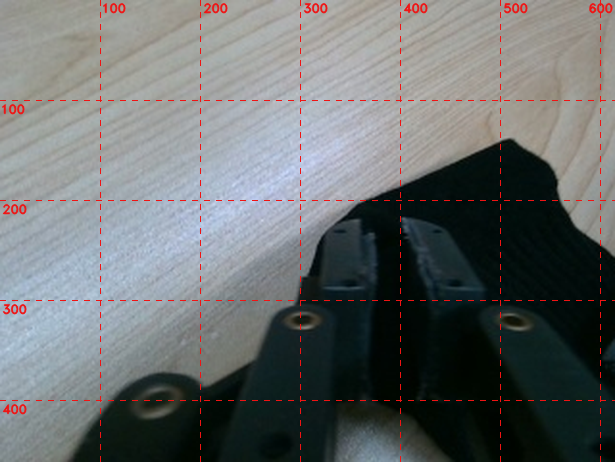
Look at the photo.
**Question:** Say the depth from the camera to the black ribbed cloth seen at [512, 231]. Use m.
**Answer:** 0.122 metres

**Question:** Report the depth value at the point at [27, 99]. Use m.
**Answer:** 0.120 metres

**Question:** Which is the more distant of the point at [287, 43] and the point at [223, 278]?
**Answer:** The point at [287, 43]

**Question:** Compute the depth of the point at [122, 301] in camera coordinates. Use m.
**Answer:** 0.105 metres

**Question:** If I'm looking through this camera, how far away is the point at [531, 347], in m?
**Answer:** 0.060 metres

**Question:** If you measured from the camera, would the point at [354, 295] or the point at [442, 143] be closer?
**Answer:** The point at [354, 295]

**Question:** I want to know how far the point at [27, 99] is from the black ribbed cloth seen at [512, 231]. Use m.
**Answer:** 0.143 metres

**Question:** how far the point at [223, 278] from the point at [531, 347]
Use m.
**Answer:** 0.076 metres

